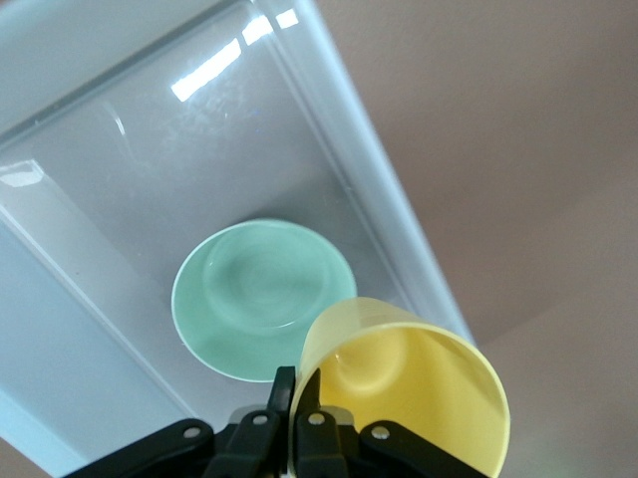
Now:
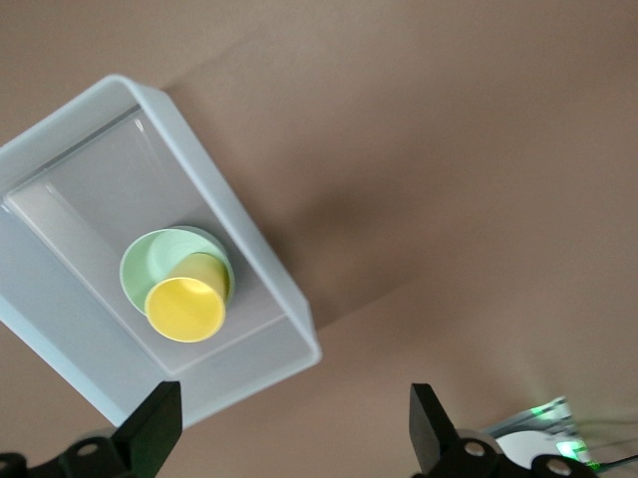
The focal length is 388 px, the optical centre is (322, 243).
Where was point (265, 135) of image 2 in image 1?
[402, 79]
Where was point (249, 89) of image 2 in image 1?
[387, 0]
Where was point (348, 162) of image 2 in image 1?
[514, 126]
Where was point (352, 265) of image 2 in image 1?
[496, 279]
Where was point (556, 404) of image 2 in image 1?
out of view
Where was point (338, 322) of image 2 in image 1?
hidden
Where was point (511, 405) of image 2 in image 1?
out of view
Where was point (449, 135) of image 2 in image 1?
out of view
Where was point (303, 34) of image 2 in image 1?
out of view
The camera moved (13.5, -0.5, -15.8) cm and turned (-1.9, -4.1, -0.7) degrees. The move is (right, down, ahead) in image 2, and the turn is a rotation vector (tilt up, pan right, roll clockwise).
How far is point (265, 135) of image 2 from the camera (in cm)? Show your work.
In image 1: (402, 79)
Lens distortion: small
Corrected for the turn = (402, 79) rotated by (1.9, 4.1, 0.7) degrees = (435, 62)
Parallax in x = 435 − 265 = 170 px
Pixels from centre = 435 − 322 = 113 px
Depth = (focal length × move right − pixels from centre × move ahead) / parallax = (388 × 13.5 − 113 × (-15.8)) / 170 = (5238 − (-1785.4)) / 170 = 7023.4 / 170 = 41.3 cm
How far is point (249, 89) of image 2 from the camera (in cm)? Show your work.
In image 1: (387, 0)
Lens distortion: small
Corrected for the turn = (387, 0) rotated by (1.9, 4.1, 0.7) degrees = (421, -21)
Parallax in x = 421 − 249 = 172 px
Pixels from centre = 421 − 322 = 99 px
Depth = (focal length × move right − pixels from centre × move ahead) / parallax = (388 × 13.5 − 99 × (-15.8)) / 172 = (5238 − (-1564.2)) / 172 = 6802.2 / 172 = 39.5 cm
